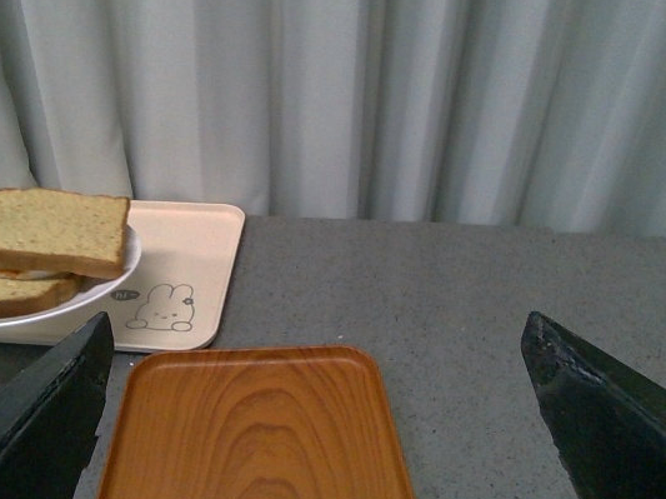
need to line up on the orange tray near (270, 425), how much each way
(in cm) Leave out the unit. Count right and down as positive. -0.6, +28.0
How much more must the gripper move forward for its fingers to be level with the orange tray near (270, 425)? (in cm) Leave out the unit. 18.5
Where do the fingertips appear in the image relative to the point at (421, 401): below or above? above
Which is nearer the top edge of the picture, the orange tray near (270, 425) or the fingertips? the fingertips
